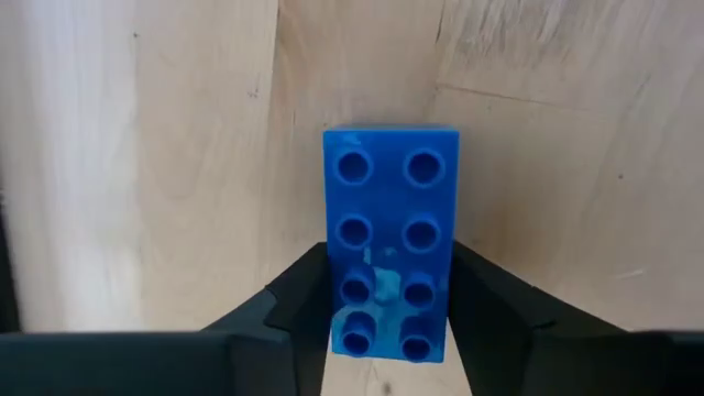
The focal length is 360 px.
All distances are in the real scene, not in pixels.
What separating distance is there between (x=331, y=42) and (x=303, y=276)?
0.191 feet

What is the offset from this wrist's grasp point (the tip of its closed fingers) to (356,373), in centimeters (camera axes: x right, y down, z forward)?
(-0.9, 4.1, 1.4)

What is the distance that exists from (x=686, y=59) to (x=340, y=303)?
0.10 m

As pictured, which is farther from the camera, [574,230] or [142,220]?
[142,220]

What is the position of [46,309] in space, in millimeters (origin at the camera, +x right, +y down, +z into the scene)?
(-123, 43, 141)

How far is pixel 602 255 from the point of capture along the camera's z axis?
0.09 m

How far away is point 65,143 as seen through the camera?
0.375 ft

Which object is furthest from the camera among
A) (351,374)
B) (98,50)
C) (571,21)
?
(351,374)

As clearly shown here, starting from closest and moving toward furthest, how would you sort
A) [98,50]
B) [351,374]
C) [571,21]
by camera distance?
[571,21]
[98,50]
[351,374]

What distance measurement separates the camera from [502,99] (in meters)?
0.09

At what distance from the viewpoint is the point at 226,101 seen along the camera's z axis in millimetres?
100

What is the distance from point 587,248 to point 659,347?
6.3 centimetres

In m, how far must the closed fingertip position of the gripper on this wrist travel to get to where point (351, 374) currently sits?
0.04

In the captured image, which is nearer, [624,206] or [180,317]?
[624,206]

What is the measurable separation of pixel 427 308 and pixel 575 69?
6.6cm

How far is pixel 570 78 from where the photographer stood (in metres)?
0.08

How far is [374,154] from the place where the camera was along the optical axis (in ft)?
0.27

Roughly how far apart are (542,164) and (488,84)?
24 mm

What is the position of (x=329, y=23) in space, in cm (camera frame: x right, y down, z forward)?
(-0.6, -4.4, 8.8)

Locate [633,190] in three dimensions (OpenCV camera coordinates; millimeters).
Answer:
(68, -3, 86)

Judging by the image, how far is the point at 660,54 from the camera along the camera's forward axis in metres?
0.08

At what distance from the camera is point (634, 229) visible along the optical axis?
0.09 meters

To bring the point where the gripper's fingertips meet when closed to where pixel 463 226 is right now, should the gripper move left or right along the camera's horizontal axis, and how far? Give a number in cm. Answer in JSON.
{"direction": "right", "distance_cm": 2.0}

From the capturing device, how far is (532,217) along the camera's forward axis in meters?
0.09

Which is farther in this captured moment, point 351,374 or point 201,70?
point 351,374

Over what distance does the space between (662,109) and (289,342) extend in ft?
0.31

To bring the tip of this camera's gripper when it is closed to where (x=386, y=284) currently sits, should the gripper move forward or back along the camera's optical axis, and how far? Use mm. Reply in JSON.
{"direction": "back", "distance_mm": 18}
